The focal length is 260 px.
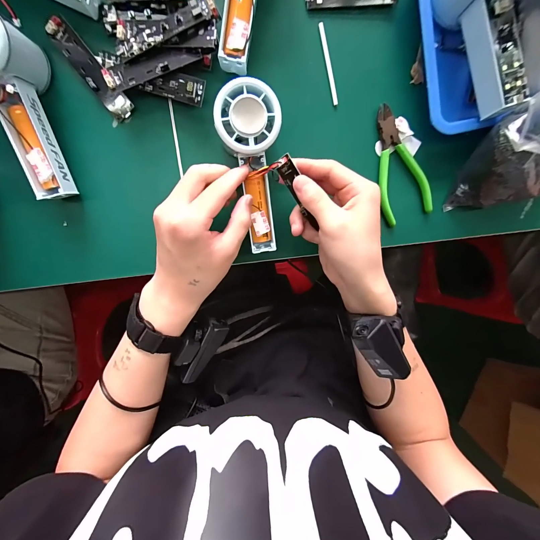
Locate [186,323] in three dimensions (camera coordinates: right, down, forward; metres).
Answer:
(-0.083, 0.054, 0.264)

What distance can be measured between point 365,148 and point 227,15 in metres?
0.183

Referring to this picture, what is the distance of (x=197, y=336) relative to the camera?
0.266m

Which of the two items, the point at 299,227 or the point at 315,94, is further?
the point at 315,94

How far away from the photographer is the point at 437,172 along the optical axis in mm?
303

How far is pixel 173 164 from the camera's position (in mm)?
286

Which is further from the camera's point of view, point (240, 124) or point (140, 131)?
point (140, 131)

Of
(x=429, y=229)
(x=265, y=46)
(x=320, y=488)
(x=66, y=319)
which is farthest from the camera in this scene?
(x=66, y=319)

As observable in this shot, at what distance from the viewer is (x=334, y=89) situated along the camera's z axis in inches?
11.03

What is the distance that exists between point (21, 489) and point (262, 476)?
22.0cm

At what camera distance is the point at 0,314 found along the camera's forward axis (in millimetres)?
430

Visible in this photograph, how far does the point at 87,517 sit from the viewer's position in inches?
7.84

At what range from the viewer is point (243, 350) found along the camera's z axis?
35.3 centimetres

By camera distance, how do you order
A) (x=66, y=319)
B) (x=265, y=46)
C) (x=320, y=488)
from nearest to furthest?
(x=320, y=488)
(x=265, y=46)
(x=66, y=319)

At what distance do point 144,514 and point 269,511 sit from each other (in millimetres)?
98

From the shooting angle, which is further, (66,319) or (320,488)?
(66,319)

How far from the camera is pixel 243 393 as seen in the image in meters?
0.340

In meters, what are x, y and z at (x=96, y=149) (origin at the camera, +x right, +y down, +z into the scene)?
(-0.180, -0.125, 0.275)

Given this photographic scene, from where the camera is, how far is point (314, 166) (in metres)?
0.240

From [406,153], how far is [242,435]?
34.7cm

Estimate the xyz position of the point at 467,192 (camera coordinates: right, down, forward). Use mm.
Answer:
(218, -86, 293)

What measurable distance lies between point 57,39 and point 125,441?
1.299 ft

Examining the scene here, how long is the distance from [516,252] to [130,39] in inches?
29.95
